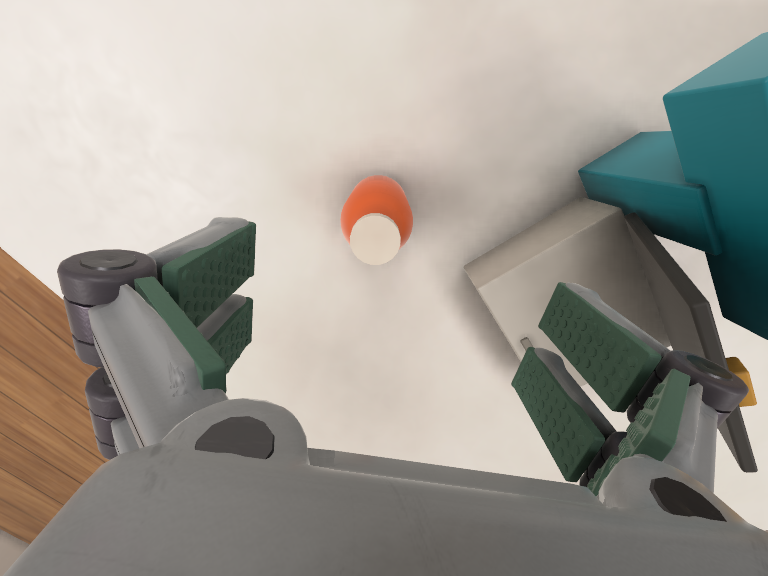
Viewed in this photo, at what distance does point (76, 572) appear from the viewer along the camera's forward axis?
2.3 cm

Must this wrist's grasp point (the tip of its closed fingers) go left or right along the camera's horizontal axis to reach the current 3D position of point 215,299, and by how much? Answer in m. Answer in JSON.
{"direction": "left", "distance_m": 0.054}

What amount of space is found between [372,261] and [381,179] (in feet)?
0.324

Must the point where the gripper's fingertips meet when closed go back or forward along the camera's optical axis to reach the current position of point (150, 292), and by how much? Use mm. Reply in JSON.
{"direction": "back", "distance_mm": 67}

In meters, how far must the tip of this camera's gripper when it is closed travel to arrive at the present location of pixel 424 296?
0.235

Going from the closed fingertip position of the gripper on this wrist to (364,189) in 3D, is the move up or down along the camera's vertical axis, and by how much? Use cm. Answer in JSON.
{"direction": "up", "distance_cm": 8.2}

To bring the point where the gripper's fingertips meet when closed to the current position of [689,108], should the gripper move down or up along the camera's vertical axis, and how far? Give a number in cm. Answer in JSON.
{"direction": "up", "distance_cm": 10.3}

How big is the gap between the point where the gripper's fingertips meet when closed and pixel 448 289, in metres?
0.237

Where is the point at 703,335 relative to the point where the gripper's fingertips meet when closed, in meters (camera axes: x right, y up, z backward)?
(0.164, -0.016, -0.043)

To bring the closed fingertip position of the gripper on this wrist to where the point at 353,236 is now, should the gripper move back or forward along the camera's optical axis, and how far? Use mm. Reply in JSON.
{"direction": "forward", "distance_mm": 74}

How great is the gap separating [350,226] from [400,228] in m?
0.036

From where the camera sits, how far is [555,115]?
0.287m

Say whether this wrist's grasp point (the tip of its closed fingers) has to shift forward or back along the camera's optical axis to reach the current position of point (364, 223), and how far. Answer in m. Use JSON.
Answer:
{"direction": "forward", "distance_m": 0.071}

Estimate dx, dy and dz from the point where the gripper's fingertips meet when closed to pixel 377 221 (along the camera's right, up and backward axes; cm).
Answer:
(-1.0, 5.0, -7.0)

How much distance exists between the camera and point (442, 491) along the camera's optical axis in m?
0.035

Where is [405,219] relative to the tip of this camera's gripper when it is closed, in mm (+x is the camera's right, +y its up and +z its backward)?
(10, 60, -110)

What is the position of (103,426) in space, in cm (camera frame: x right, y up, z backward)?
(-6.6, -3.2, -7.6)

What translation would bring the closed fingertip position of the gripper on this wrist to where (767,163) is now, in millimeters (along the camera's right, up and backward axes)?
(170, 66, -20)

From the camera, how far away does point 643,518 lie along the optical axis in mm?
37
